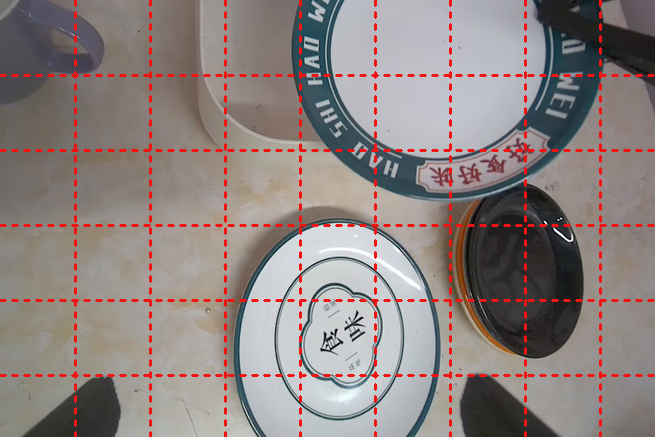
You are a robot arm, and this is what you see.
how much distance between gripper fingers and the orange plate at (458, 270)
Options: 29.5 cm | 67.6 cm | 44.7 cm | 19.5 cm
29.5 cm
